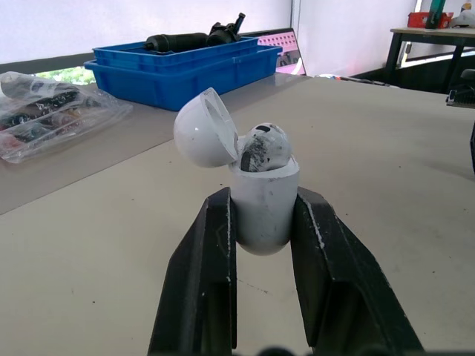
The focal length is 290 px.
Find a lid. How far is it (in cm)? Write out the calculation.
Position in the image: (205, 133)
Edge pixels: (187, 103), (222, 165)
Span in pixels = sqrt((222 - 187)^2 + (165 - 103)^2) = 71 px
Real span: about 1.9 cm
Distance from the camera = focal length * real span / span in pixels = 290 * 1.9 / 71 = 7.8 cm
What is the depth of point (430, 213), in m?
0.231
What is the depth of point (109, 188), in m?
0.271
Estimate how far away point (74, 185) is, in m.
0.276
